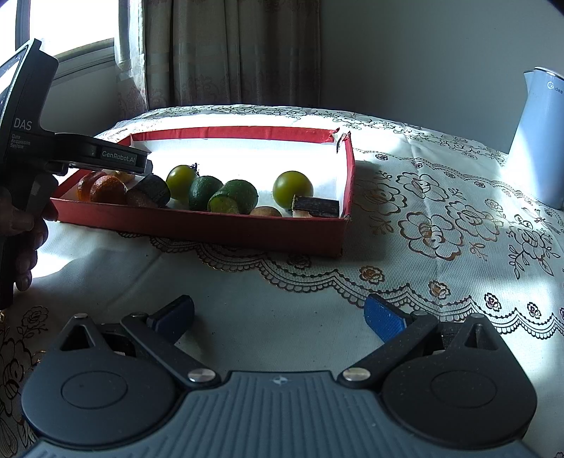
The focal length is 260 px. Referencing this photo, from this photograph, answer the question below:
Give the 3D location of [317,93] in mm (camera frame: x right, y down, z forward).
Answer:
(194, -703, 1173)

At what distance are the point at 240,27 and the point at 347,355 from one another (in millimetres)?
1016

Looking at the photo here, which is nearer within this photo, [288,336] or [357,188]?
[288,336]

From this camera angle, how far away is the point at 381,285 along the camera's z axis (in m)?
0.166

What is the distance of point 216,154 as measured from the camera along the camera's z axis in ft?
1.073

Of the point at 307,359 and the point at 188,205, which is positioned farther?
the point at 188,205

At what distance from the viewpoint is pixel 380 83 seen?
959 mm

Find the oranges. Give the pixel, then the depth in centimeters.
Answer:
[105,188], 19.9 centimeters

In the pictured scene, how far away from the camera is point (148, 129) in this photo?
48.3 centimetres

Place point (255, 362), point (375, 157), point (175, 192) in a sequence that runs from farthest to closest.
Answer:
1. point (375, 157)
2. point (175, 192)
3. point (255, 362)

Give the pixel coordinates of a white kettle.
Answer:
(543, 134)

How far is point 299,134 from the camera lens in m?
0.317

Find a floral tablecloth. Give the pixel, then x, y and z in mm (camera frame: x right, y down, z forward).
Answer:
[440,225], at (153, -8, 217)

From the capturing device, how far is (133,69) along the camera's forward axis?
0.614 meters

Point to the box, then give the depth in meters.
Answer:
[211,225], 0.182 meters

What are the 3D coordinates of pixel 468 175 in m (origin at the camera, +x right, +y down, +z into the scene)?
(0.283, -0.087, 0.312)

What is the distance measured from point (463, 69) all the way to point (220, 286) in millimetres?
1134

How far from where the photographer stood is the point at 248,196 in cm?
20.6

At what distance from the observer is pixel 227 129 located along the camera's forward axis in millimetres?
328

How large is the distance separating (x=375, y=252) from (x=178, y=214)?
0.148 metres

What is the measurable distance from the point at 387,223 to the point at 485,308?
0.113 metres
